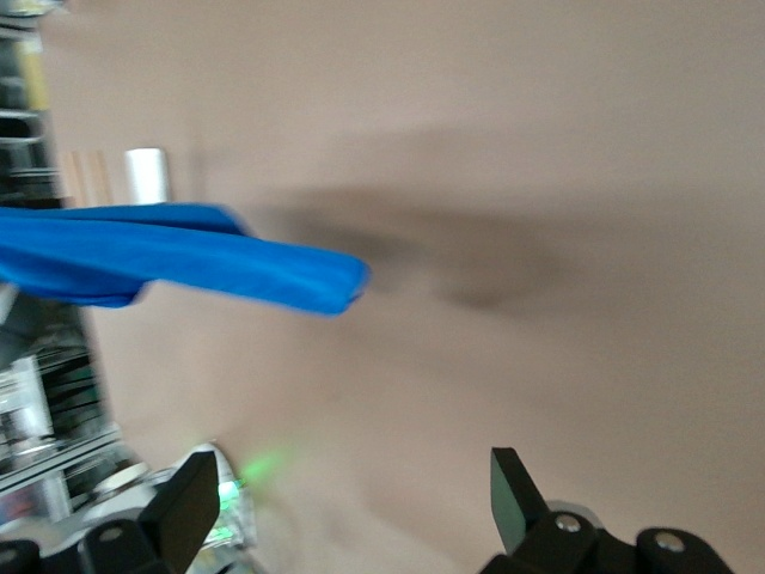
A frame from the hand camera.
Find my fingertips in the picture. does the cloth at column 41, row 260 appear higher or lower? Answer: higher
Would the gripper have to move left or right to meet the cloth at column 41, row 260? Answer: left
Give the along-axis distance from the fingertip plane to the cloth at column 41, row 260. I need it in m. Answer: roughly 0.277 m
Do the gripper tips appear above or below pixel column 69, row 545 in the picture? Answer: above
